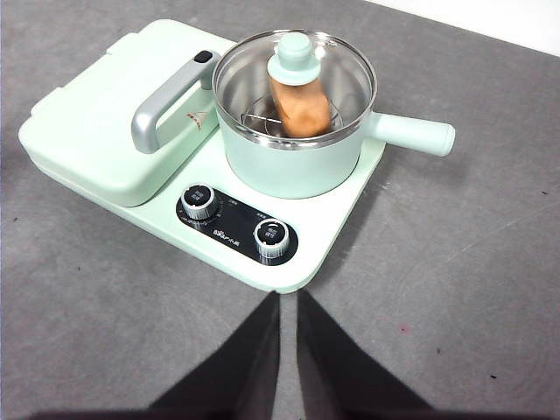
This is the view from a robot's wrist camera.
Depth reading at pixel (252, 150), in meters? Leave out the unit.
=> 0.365
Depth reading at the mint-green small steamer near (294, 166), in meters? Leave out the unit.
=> 0.367
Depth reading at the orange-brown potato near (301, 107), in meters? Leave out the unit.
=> 0.375
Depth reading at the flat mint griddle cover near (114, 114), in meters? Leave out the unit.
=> 0.430
